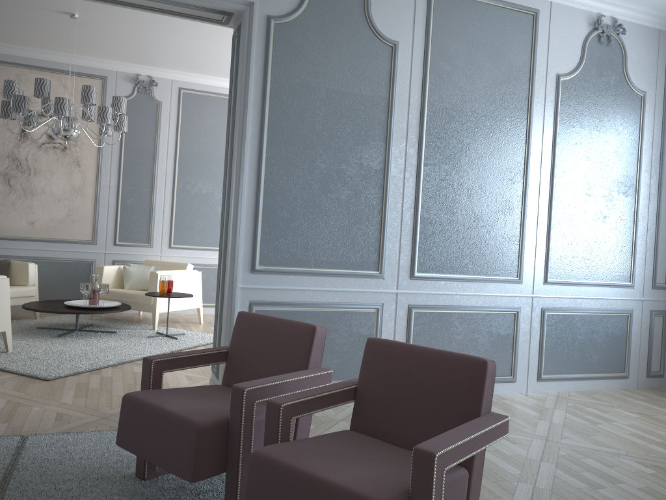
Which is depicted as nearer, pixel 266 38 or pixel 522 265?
pixel 266 38

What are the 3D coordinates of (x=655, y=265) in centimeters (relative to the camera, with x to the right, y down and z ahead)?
(240, 19, 429)

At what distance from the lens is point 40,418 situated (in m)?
2.79

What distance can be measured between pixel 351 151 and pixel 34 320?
3.83 m

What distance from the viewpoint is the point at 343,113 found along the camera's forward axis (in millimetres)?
3396

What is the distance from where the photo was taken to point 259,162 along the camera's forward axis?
3218 millimetres

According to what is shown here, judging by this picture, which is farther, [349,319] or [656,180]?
[656,180]

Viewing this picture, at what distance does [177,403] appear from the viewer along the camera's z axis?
196cm

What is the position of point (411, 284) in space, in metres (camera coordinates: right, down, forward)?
(0.49, 0.27, 3.58)

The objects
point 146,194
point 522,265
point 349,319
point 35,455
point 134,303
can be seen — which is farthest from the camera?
point 146,194

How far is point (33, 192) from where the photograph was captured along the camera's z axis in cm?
608

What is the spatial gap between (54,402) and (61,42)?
161 inches

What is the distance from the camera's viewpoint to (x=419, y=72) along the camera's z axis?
3.57 metres

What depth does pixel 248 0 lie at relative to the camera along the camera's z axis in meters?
3.17

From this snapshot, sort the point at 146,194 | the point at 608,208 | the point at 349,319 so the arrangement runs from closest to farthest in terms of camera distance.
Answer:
the point at 349,319 < the point at 608,208 < the point at 146,194

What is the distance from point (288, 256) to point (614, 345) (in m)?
2.55

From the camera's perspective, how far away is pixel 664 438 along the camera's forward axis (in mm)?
3103

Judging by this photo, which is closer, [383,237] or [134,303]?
[383,237]

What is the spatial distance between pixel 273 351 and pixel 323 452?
2.28ft

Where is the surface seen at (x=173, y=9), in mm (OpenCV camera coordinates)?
(-896, -1291, 3234)

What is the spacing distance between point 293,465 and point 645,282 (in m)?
3.68

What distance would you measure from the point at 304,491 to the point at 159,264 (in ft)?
16.4

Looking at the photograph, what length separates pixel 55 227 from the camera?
6.16 meters
